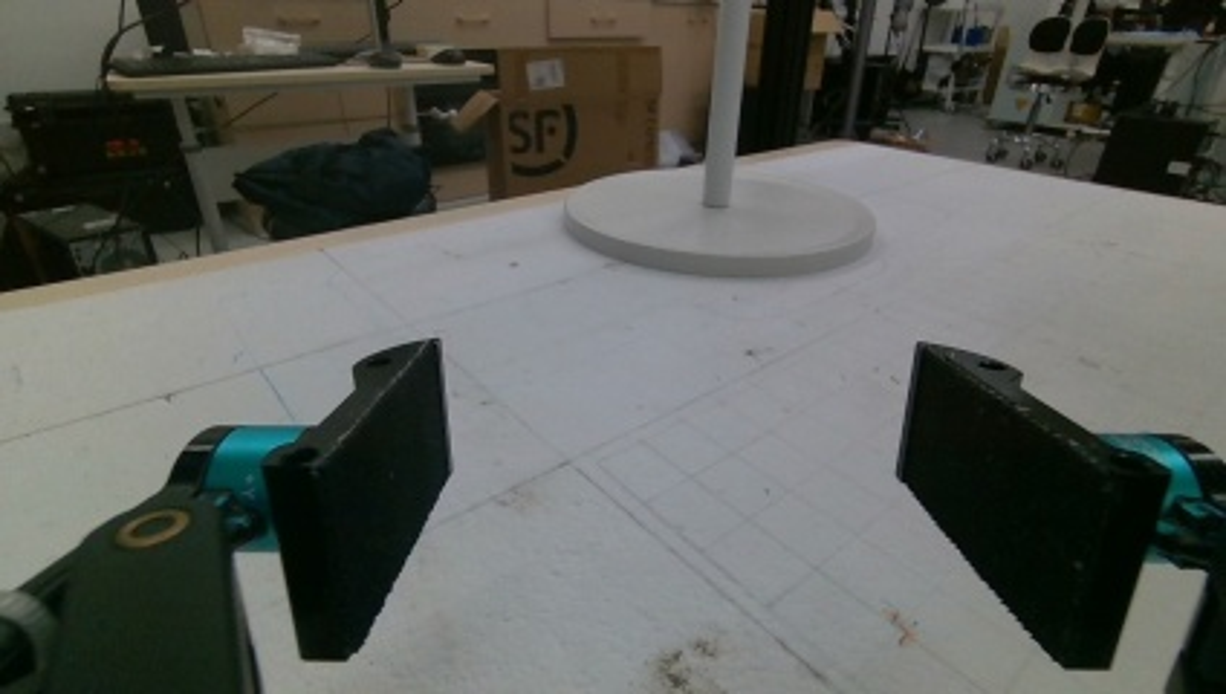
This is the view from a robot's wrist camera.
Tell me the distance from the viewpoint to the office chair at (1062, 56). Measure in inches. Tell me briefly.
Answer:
Roughly 125.2 in.
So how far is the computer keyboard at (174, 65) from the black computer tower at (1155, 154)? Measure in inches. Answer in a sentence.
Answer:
I get 112.9 in.
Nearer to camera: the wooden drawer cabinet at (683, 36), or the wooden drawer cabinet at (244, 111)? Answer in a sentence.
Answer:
The wooden drawer cabinet at (244, 111) is nearer the lens.
